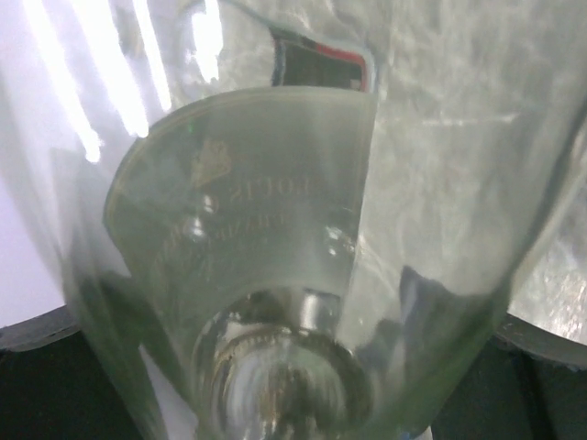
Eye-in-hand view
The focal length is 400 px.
Query: What's the depth to the surface at (550, 253) (centimetres)?
Result: 26.2 cm
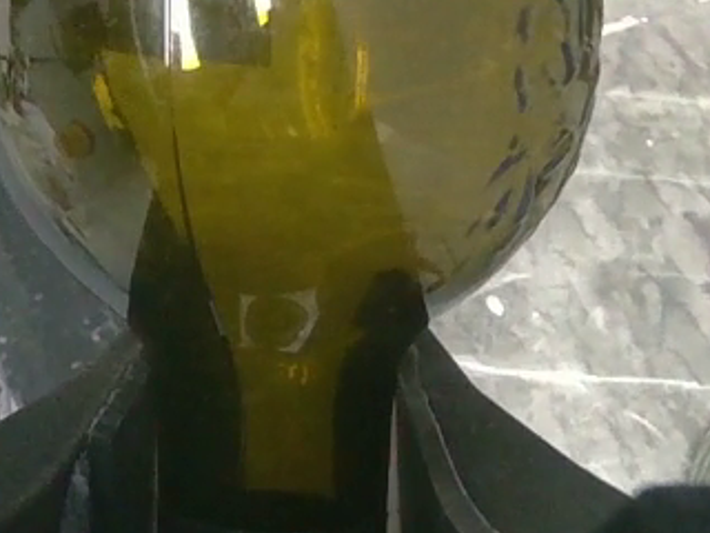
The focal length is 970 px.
Query: What's the depth to the surface at (94, 216) (centimetres)?
Result: 10.8 cm
